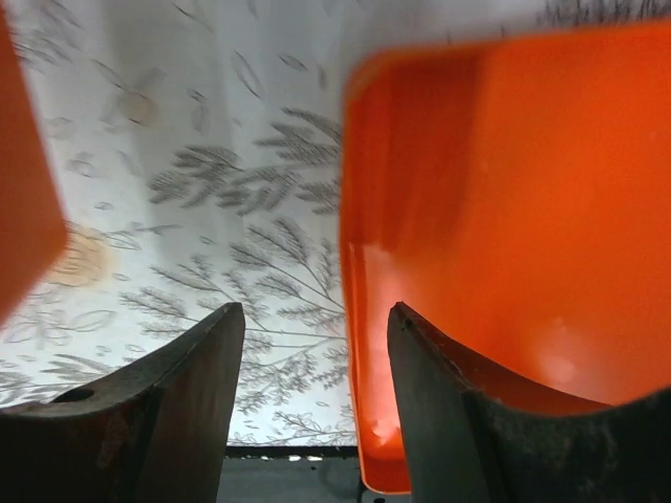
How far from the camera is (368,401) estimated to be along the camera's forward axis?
0.206 metres

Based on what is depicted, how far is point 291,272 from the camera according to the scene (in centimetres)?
16.9

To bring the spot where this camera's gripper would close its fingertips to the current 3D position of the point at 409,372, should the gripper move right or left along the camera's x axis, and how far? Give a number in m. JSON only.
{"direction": "right", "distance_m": 0.025}

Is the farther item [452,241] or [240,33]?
[452,241]

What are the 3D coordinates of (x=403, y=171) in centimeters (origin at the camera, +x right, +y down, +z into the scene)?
(2.1, -2.5, 14.5)

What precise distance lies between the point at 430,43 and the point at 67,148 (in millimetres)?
114

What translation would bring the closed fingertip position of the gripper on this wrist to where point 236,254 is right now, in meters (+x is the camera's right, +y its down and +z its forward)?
(-0.029, -0.019, 0.014)

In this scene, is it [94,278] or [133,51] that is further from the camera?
[94,278]

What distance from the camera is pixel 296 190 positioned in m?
0.151

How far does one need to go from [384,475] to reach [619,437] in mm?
219

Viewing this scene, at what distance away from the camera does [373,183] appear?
0.147 meters

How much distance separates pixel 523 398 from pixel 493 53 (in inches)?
3.76

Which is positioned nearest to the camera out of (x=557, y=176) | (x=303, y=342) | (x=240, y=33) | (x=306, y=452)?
(x=240, y=33)

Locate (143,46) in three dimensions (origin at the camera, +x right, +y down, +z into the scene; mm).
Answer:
(-54, -58, 125)

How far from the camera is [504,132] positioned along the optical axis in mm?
139

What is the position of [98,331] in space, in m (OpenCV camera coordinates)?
(-0.097, 0.033, 0.180)

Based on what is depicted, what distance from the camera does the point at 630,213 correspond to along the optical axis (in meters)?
0.158

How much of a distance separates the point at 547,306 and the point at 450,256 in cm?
4.9

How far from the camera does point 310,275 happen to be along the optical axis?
170mm

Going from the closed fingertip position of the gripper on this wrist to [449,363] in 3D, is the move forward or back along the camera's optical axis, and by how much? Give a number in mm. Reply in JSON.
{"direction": "back", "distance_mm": 56}

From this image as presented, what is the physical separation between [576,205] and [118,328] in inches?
6.96

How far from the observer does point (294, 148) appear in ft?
0.470

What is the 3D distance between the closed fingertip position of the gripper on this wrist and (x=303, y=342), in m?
0.043

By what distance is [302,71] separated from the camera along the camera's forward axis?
13.1 centimetres

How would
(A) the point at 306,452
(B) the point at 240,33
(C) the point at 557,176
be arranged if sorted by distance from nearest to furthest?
1. (B) the point at 240,33
2. (C) the point at 557,176
3. (A) the point at 306,452

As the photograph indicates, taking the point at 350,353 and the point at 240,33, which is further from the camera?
the point at 350,353

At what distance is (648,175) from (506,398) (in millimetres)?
119
